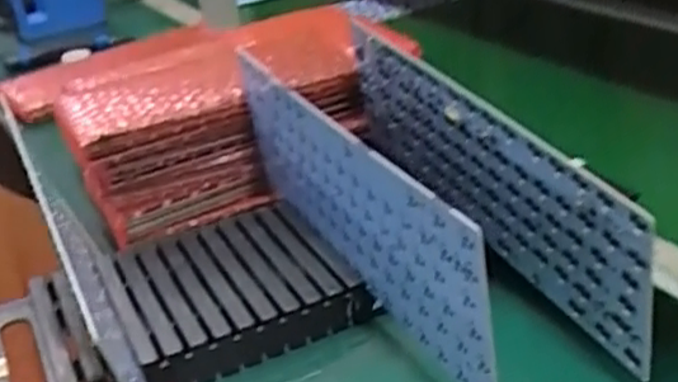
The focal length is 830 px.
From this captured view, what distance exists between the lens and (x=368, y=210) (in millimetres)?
493

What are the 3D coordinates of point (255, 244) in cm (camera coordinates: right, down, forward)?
(-6.2, 4.0, 61.5)

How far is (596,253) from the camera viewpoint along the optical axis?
45.1 centimetres

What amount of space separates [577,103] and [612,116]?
60 millimetres

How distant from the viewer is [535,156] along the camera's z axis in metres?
0.47

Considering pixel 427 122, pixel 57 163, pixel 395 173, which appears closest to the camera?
pixel 395 173

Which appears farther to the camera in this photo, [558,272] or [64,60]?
[64,60]

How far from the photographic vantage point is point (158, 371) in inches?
19.54

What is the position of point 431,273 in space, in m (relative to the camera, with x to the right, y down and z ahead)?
(0.049, 0.044, 0.439)

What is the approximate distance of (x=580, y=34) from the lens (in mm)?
1157

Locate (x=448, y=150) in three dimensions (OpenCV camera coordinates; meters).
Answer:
(0.076, -0.028, 0.575)

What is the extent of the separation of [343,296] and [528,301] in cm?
12.1

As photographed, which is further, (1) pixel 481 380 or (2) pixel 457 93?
(2) pixel 457 93

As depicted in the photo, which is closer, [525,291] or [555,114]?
[525,291]

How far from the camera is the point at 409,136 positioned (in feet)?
2.04

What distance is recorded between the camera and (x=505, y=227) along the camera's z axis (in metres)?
0.54

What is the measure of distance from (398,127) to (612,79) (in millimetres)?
691

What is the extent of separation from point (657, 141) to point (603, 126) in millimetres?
97

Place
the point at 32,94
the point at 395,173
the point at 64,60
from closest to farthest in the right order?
the point at 395,173
the point at 32,94
the point at 64,60

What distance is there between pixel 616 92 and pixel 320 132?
2.783ft

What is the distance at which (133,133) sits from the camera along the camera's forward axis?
627mm

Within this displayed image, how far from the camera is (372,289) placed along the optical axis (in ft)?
1.77

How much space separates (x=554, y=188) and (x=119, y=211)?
34.0 cm
